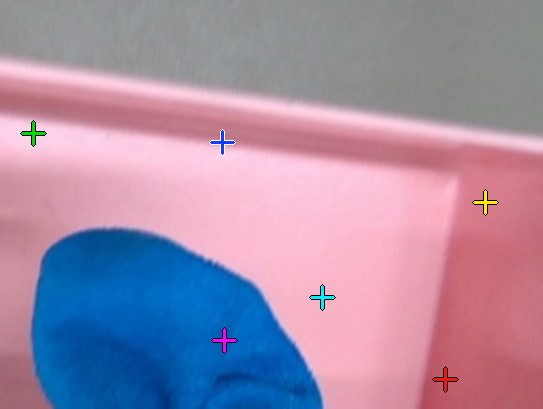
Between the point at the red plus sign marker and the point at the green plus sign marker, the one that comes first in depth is the point at the green plus sign marker.
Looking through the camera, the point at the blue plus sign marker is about eleven inches away.
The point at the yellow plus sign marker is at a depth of twelve inches.
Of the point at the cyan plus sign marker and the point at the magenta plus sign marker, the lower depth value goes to the point at the magenta plus sign marker.
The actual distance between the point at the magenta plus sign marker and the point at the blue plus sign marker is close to six inches.
